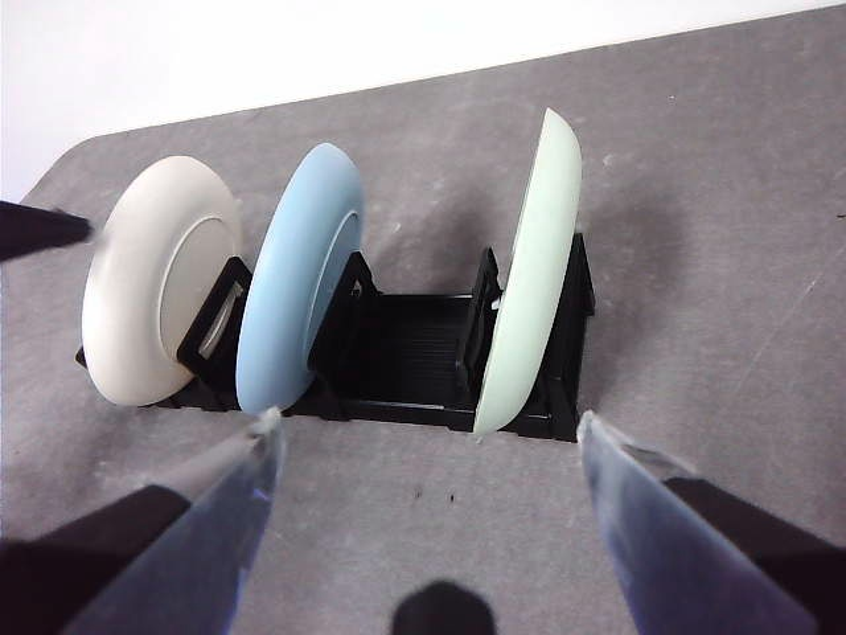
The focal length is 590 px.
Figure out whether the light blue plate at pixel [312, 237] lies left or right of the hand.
Left
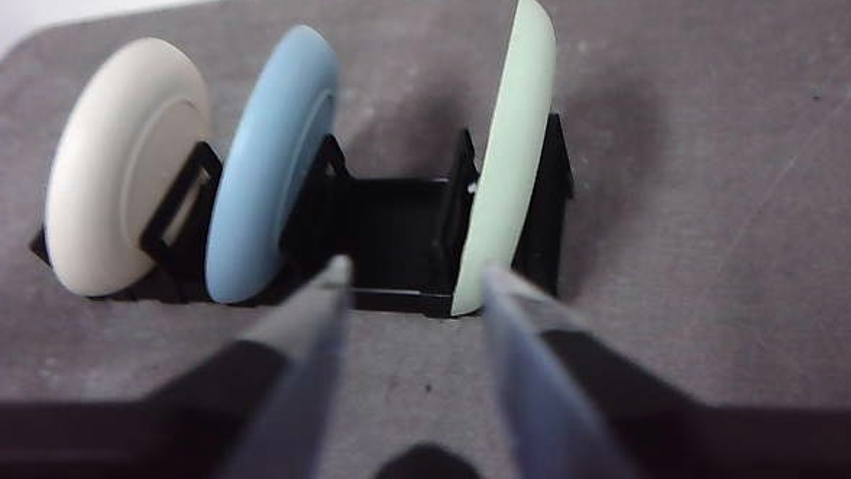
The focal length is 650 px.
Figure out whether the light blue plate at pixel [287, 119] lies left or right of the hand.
Left
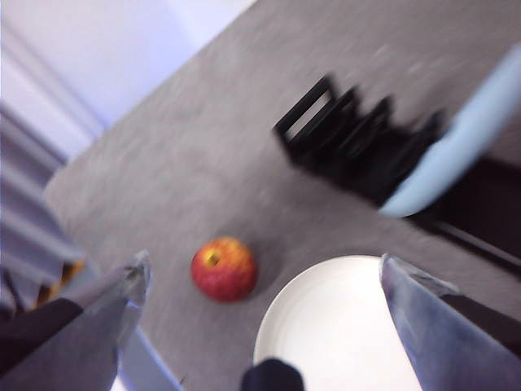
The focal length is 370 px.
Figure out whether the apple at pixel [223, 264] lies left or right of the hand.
Left
